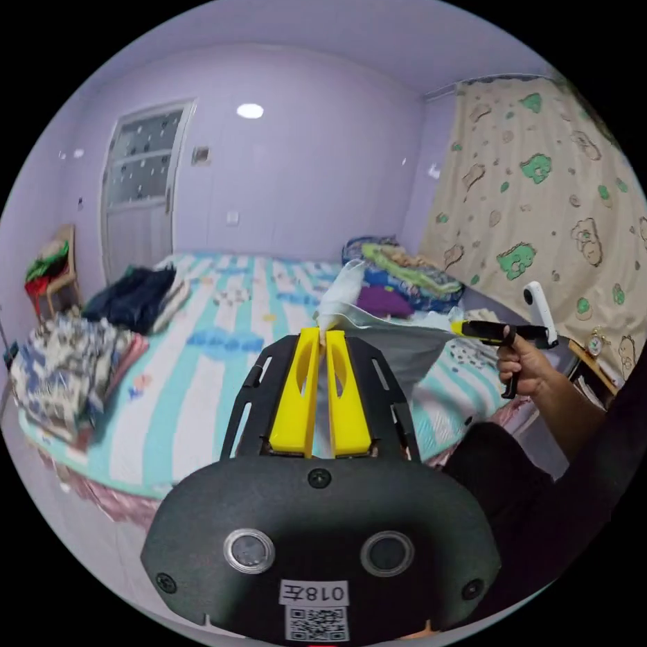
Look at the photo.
the surface at x=317, y=258–the surface at x=189, y=323 distance (cm): 137
nearest pick (the surface at x=262, y=328, the surface at x=328, y=167): surface at x=262, y=328
depth at the surface at x=307, y=278 (cm): 127
